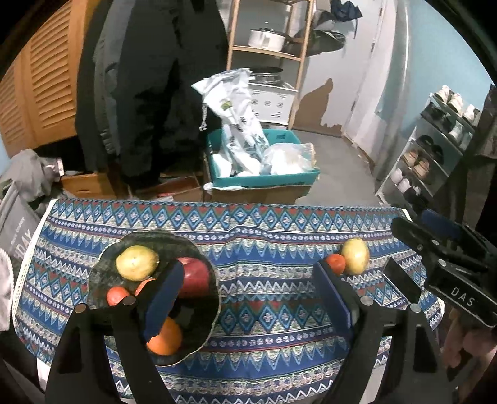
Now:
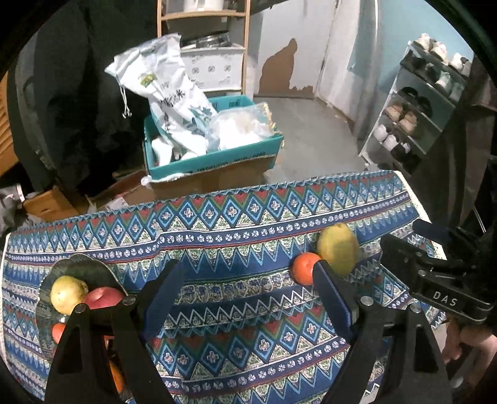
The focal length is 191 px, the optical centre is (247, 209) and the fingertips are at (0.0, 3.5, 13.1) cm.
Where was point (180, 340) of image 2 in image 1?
[245, 303]
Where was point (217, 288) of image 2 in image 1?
[274, 269]
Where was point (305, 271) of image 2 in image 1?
[334, 265]
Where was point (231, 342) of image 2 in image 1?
[281, 309]
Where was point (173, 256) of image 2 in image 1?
[246, 243]
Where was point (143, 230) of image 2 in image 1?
[216, 222]
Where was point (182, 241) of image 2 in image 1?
[253, 233]
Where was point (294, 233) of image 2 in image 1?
[325, 242]
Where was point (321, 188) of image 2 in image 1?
[346, 214]
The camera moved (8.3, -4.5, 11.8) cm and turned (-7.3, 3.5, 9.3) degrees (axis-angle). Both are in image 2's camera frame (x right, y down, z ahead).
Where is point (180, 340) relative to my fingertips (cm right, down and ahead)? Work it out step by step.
Same point in image 1: (245, 303)
Lens distortion: too large to triangulate
Depth ≈ 18.1 cm
Right of the camera ≈ -8.1 cm
Down from the camera ≈ 15.9 cm
Offset = (right, down, depth) - fingertips = (-8.1, 15.9, 18.1) - (0.0, 3.5, 13.1) = (-8.1, 12.4, 5.0) cm
Is that point where the fingertips would close? no
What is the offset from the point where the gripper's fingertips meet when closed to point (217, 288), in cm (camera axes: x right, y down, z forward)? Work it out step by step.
Same point in image 1: (274, 269)
Lens distortion: too large to triangulate
Depth ≈ 23.5 cm
Right of the camera ≈ -4.0 cm
Down from the camera ≈ 10.4 cm
Offset = (right, down, depth) - fingertips = (-4.0, 10.4, 23.5) - (0.0, 3.5, 13.1) = (-4.0, 6.9, 10.4) cm
Is that point where the fingertips would close? no
